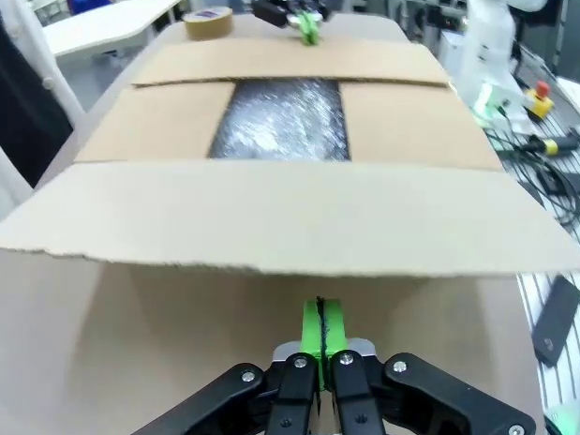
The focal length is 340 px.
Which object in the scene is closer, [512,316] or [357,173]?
[357,173]

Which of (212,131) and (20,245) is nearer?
(20,245)

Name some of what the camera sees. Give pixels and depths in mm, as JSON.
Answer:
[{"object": "tape roll", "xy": [209, 24], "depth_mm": 637}]

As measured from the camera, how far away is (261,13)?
376 mm

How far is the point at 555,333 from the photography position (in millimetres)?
359

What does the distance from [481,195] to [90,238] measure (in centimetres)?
21.5

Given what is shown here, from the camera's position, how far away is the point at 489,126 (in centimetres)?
66.3

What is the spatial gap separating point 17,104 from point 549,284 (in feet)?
3.102

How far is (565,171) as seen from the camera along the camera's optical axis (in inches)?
22.94

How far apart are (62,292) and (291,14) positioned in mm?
404

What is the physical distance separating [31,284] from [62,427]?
0.537ft

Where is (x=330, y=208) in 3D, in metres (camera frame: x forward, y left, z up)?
(0.166, -0.020, 0.004)

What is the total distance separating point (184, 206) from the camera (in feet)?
0.556

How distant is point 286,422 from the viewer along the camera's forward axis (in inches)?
3.10

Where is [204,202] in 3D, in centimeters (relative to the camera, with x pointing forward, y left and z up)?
(17.2, 4.4, 0.8)

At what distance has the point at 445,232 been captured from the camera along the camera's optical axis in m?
0.146

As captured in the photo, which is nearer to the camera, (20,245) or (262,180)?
(20,245)

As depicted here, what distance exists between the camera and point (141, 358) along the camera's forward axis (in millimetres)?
246
